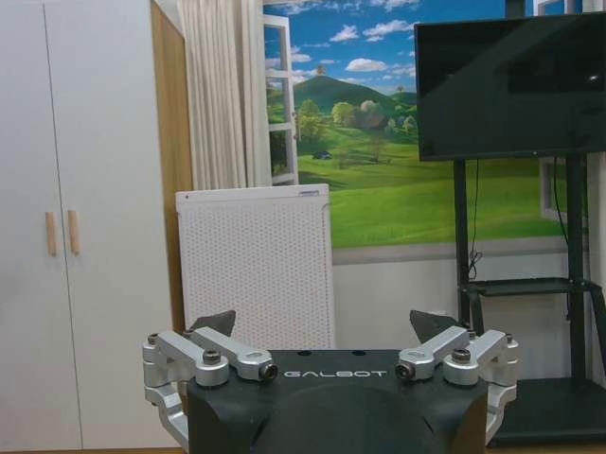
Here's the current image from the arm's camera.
Relative to the camera, the spot at (127, 224) sits at a depth of 1.40 m.
In the real scene, the spot at (531, 318) and the spot at (70, 35) are separated by 2.35 m, point to point.
Along the camera's viewing axis, the spot at (98, 208) is 1.41 m out.
Given the spot at (510, 201) and the spot at (70, 35), the farther one from the lens is the spot at (510, 201).
